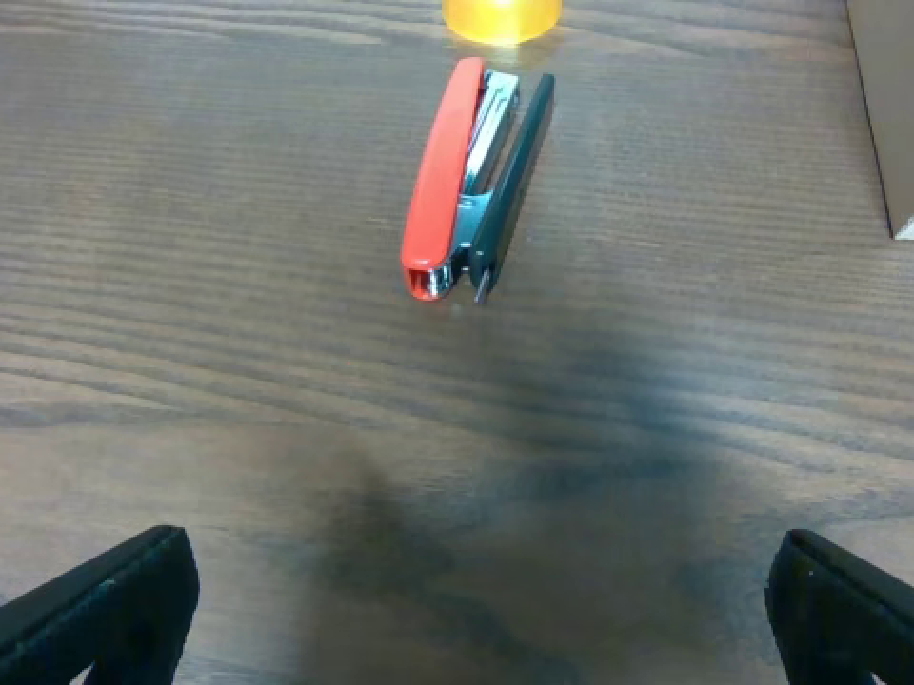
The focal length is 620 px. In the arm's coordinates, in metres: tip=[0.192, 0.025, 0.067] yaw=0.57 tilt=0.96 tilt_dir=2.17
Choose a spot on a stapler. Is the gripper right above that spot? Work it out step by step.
Stapler: pixel (461, 210)
Spot straight below the gripper: (487, 613)
Gap right in the image ≈ -0.008 m
Gap up in the image ≈ 0.121 m
Image right, in the arm's axes = (cos(yaw), sin(yaw)) = (cos(0.57), sin(0.57)) = (0.842, 0.540)
Image up, in the arm's axes = (-sin(yaw), cos(yaw)) = (-0.540, 0.842)
Move = gap right × image right + gap up × image up = -0.008 × (0.842, 0.540) + 0.121 × (-0.540, 0.842) = (-0.072, 0.098) m
Target = tip + move = (0.192, 0.025) + (-0.072, 0.098) = (0.120, 0.123) m
Distance to move = √((-0.072)² + 0.098²) = 0.122 m
Lined up (within 0.02 m)? 0.122 ≥ 0.02, so no
